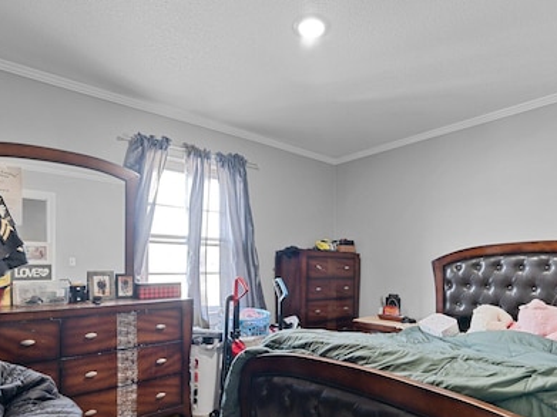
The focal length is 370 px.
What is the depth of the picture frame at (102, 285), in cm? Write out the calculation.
Edges: (100, 271), (100, 299)
True size ≈ 21.0 cm
Size in the image = 299 - 271 = 28 px
Distance from the camera = focal length * true size / size in the image = 370 * 21.0 / 28 = 277.5 cm
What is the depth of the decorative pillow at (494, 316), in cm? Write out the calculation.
Edges: (469, 324), (515, 321)
True size ≈ 34.8 cm
Size in the image = sqrt((515 - 469)^2 + (324 - 321)^2) = 46 px
Distance from the camera = focal length * true size / size in the image = 370 * 34.8 / 46 = 279.9 cm
